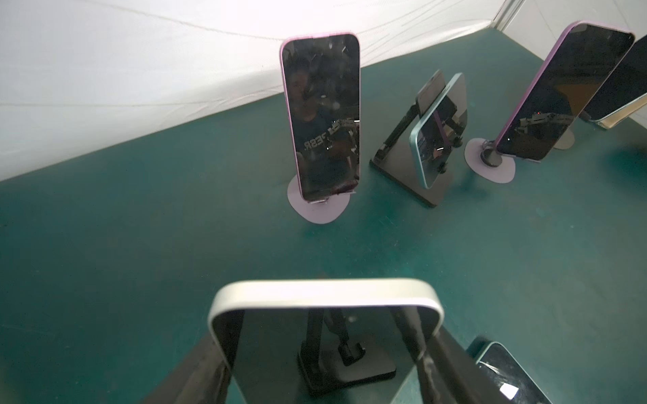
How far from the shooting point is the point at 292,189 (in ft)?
1.04

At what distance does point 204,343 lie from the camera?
0.07m

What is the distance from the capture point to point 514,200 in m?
0.35

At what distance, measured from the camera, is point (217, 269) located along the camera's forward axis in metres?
0.26

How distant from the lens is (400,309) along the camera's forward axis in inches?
2.52

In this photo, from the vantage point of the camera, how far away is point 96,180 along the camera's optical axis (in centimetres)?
29.7

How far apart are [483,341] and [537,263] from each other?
0.442 feet

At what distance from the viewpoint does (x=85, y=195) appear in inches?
11.29

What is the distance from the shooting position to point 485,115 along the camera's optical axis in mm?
434

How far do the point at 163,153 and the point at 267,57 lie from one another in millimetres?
209

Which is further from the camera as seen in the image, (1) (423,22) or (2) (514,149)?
(1) (423,22)

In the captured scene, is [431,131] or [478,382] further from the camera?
[431,131]

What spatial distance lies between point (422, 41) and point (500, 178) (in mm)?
352

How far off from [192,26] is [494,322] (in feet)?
1.61

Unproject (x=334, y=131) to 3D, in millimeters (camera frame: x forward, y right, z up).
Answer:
(223, 10, 66)

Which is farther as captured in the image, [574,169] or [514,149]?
[574,169]

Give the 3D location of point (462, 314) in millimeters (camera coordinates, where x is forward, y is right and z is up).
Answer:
(272, 162, -121)
